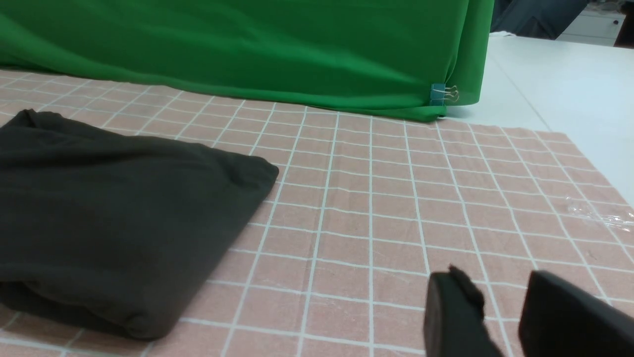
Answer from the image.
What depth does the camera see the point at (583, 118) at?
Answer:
About 65.3 cm.
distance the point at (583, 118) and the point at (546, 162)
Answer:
That's roughly 19.4 cm.
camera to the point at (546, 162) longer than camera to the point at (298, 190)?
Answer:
Yes
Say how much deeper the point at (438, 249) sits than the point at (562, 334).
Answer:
27.2 cm.
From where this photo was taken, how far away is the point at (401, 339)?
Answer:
It's about 28.6 cm away.
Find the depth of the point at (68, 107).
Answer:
About 55.5 cm.
